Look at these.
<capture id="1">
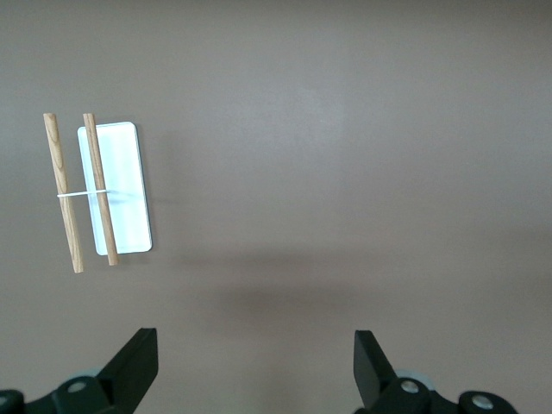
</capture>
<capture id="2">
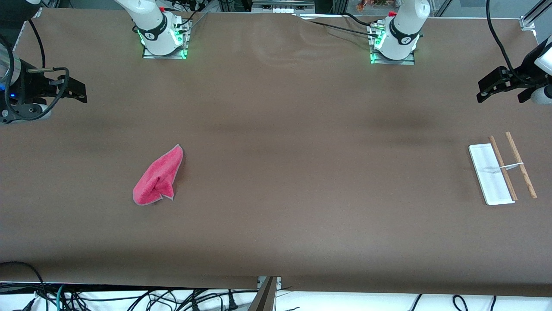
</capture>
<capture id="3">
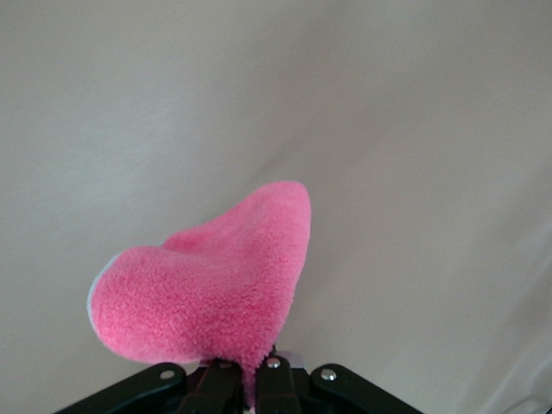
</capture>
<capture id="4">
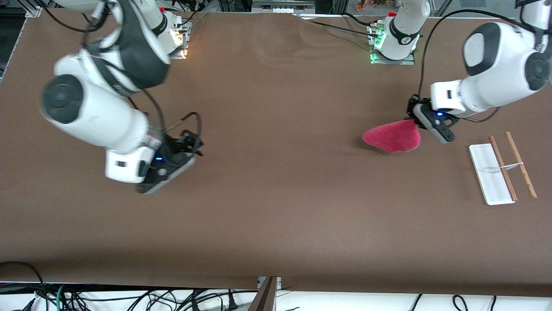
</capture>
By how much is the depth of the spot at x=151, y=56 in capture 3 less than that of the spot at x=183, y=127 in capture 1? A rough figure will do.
23 cm

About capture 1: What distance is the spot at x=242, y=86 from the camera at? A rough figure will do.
60 cm

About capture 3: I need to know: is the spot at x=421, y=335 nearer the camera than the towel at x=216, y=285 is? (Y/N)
N

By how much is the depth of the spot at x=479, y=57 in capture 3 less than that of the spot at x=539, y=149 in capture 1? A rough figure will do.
8 cm

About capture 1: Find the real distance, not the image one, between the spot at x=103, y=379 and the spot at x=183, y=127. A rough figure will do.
55 cm

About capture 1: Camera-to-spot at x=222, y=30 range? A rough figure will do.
59 cm

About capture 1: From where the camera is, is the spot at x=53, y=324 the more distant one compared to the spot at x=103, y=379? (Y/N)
Y

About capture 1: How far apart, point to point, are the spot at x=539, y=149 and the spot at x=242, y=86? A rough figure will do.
55 cm

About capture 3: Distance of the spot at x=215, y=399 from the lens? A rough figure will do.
9 cm

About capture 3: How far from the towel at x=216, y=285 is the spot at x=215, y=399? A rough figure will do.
6 cm

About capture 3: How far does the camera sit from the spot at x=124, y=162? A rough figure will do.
37 cm

